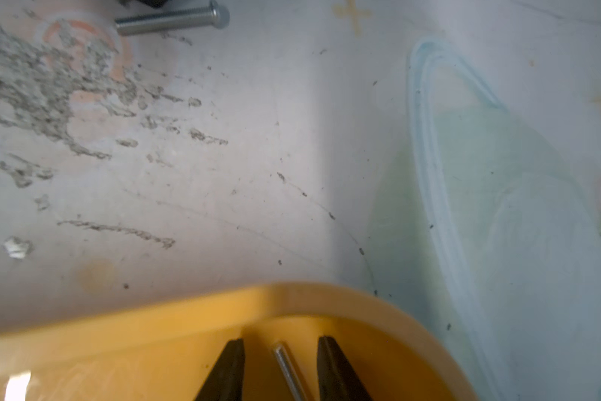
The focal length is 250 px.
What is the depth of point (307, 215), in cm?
12.4
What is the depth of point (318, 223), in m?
0.12
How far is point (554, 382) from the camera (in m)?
0.15
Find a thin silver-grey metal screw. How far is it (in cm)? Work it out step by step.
Pixel: (202, 15)
Edges: (115, 22), (219, 12)
Size in the image = √((219 − 115)² + (22 − 12)²) = 104 px
Real size ≈ 4.6 cm
Distance from the camera = focal length × real size / size in the image = 250 × 4.6 / 104 = 11.1 cm
